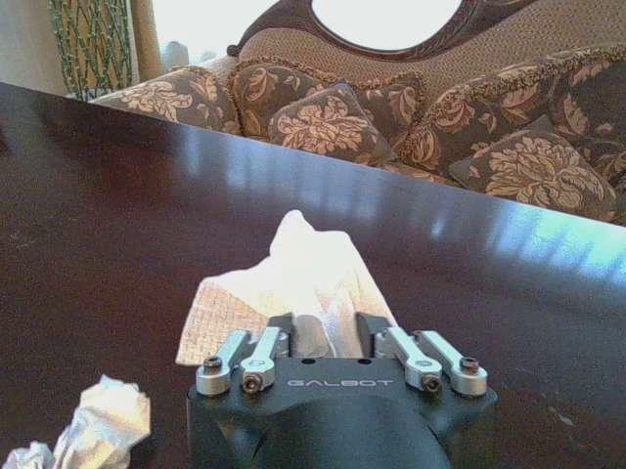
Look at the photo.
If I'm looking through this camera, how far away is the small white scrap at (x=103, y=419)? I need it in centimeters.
15.7 cm from the camera.

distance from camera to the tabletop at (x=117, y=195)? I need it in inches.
Maybe 12.7 in.

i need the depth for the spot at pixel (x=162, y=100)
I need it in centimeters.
I'd say 118.5 cm.

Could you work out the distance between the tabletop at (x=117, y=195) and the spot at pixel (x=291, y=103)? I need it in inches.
roughly 44.2 in

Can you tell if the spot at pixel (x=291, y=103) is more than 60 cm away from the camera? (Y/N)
Y

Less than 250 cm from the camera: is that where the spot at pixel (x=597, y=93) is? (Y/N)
Y

